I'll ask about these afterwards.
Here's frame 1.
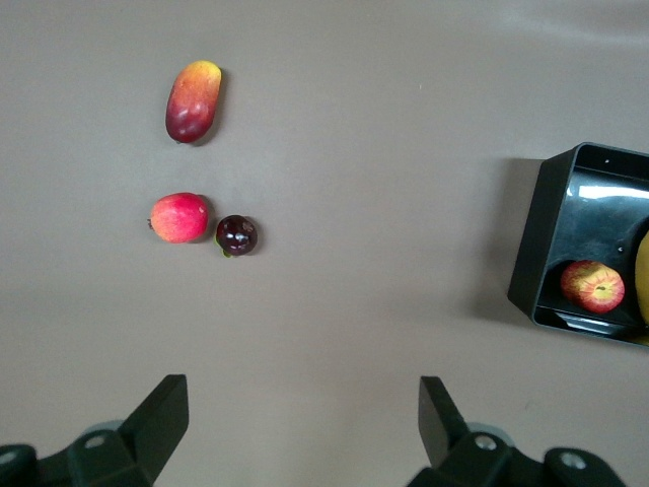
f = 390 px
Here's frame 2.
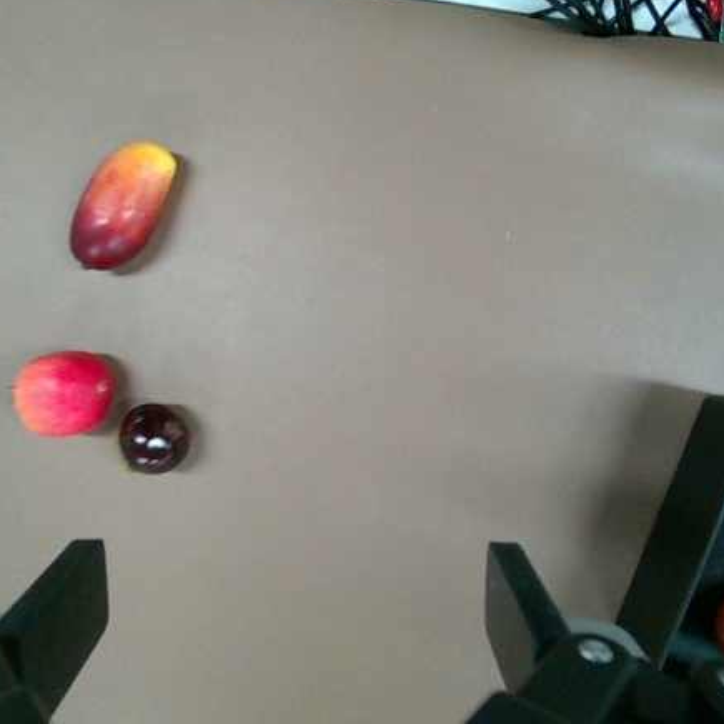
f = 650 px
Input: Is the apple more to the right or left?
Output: left
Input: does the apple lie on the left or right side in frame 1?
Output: right
